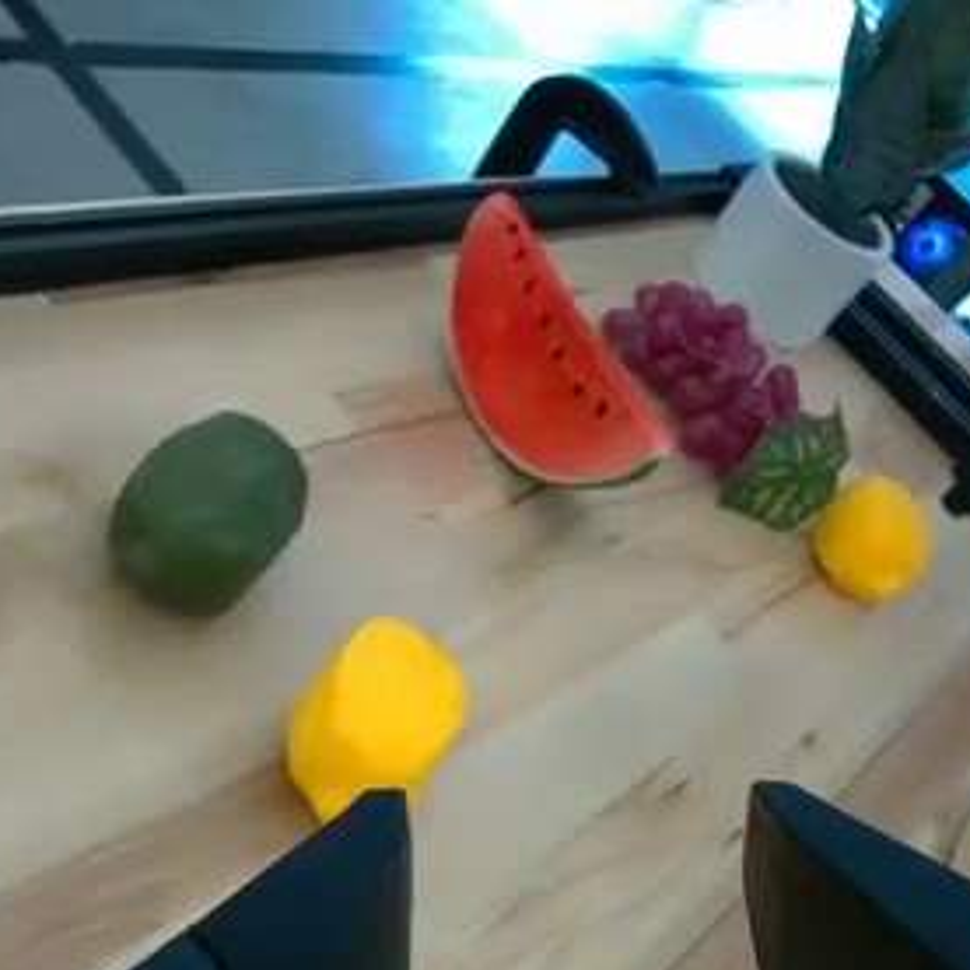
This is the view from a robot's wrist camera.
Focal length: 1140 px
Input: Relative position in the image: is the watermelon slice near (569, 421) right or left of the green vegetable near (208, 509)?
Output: right
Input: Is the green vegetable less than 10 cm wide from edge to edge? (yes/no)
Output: yes
